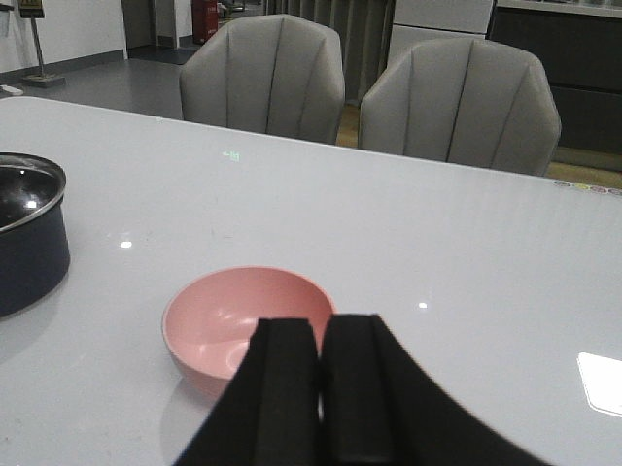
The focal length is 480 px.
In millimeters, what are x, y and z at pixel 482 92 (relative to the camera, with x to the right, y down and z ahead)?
(441, -327, 1221)

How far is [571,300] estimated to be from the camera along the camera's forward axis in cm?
51.7

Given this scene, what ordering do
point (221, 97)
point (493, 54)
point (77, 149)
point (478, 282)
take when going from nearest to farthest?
1. point (478, 282)
2. point (77, 149)
3. point (493, 54)
4. point (221, 97)

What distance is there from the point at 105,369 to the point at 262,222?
282mm

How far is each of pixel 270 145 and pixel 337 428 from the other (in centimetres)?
82.7

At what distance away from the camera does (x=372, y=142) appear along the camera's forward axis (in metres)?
1.239

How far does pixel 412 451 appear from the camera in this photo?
0.223 feet

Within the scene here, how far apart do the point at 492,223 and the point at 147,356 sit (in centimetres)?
47.9

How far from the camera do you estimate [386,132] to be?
1242mm

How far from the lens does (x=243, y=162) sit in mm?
804

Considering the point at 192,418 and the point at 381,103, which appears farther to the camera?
the point at 381,103

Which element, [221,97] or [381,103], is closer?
[381,103]

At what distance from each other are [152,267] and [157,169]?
0.912 feet

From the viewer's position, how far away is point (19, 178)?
1.688 ft

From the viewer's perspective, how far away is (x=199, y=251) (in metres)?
0.552

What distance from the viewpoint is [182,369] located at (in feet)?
1.076

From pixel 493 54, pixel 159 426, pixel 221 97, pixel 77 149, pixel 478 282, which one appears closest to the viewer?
pixel 159 426

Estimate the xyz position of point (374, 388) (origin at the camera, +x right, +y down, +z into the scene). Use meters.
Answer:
(0.012, 0.030, 0.087)

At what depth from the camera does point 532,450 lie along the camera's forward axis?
348 mm

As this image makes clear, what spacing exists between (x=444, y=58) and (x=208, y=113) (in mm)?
670

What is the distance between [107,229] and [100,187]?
129 millimetres

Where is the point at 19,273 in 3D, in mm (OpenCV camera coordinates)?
(-252, 45, 421)
